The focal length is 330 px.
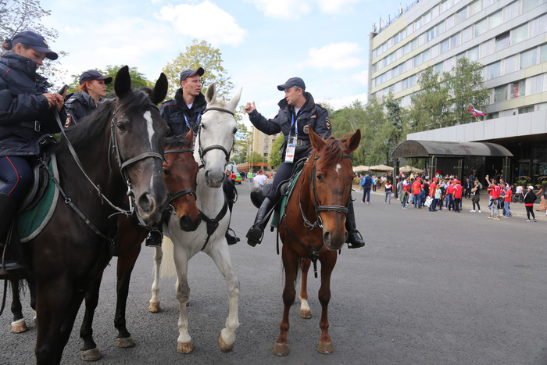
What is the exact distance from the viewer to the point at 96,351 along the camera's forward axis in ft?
10.6

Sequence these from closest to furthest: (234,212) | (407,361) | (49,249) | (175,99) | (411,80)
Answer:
(49,249) → (407,361) → (175,99) → (234,212) → (411,80)

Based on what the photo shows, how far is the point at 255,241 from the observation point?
414 cm

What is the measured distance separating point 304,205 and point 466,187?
31346mm

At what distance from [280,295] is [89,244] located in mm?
3317

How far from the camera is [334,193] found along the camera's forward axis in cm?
292

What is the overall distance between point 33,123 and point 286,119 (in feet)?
9.44

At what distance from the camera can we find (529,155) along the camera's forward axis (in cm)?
3325

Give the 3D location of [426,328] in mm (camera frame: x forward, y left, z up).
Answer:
(4012, -1859, -1778)

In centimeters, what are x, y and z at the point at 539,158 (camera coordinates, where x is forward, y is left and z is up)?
(3206, -2587, 236)

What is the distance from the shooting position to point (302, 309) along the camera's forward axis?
173 inches

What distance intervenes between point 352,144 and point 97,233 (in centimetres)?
236

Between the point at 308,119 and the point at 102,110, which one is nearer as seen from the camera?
the point at 102,110

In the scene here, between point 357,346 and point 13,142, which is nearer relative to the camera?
point 13,142

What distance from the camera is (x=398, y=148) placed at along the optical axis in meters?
28.1

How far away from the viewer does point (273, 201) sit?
4.25m

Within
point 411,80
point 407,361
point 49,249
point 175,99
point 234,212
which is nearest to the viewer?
point 49,249

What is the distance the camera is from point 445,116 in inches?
1667

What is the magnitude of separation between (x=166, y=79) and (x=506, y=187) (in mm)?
20013

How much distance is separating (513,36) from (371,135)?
65.3ft

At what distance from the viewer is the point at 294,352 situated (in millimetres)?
3439

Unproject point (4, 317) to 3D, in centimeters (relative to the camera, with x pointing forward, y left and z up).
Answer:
(404, 330, -166)

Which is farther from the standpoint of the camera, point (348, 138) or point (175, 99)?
point (175, 99)
